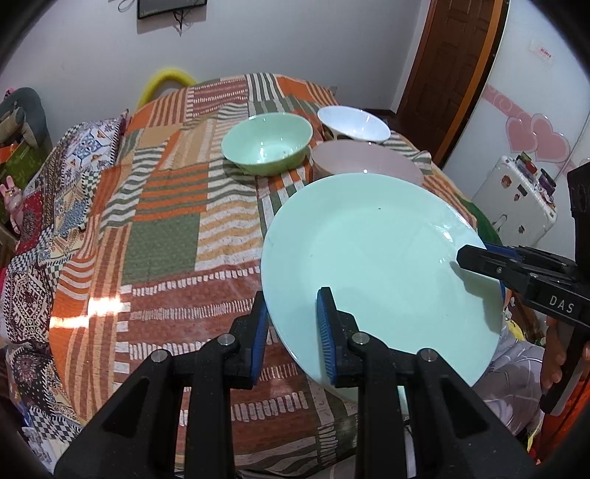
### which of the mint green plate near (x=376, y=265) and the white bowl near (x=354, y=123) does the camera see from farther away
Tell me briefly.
The more distant is the white bowl.

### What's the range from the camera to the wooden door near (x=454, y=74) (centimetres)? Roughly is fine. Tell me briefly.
Approximately 119 centimeters.

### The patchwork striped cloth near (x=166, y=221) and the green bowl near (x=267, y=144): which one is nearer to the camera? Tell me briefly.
The nearer one is the patchwork striped cloth.

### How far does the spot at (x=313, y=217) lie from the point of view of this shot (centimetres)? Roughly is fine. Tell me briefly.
I'd estimate 16 centimeters.

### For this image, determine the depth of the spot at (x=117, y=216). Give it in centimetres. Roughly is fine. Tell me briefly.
I'd say 28 centimeters.

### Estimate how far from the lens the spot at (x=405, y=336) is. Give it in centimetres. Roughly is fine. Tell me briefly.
The depth is 12 centimeters.

